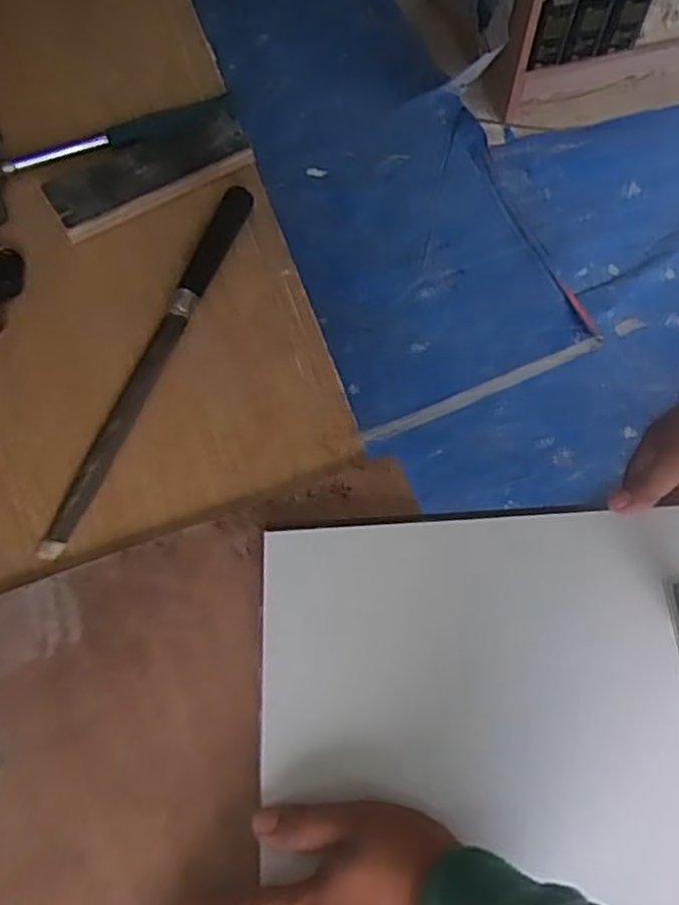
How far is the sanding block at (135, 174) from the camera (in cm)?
63.6
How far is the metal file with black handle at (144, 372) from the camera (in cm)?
55.9
